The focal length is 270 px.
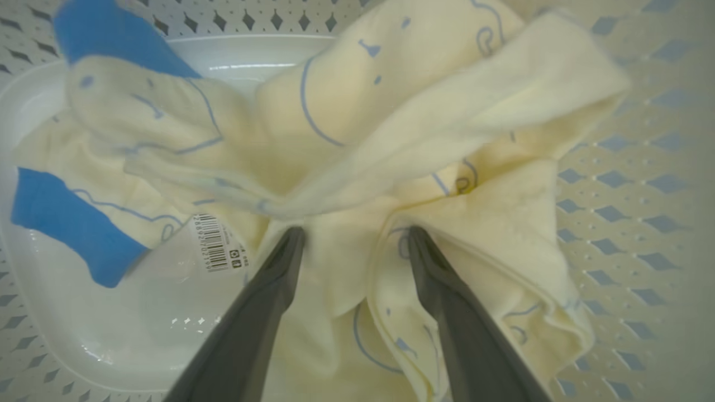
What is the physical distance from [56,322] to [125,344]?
44 millimetres

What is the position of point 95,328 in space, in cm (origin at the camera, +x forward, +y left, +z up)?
(15.1, 15.3, -7.8)

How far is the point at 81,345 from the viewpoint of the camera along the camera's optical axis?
0.15m

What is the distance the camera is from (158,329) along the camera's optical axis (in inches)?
6.03

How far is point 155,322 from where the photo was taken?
0.15 meters

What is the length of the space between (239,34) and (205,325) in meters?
0.15

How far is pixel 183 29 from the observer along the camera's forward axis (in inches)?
4.39

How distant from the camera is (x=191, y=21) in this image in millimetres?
108

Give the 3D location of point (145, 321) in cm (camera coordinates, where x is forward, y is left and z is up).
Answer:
(15.2, 12.1, -7.3)

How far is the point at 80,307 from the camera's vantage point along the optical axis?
0.15 meters

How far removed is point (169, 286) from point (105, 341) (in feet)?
0.19

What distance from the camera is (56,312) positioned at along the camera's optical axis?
0.489 feet

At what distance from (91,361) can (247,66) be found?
0.19m

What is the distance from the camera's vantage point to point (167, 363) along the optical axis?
157mm

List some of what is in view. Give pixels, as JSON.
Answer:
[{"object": "basket", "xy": [643, 168]}, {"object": "clothes", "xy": [391, 140]}]
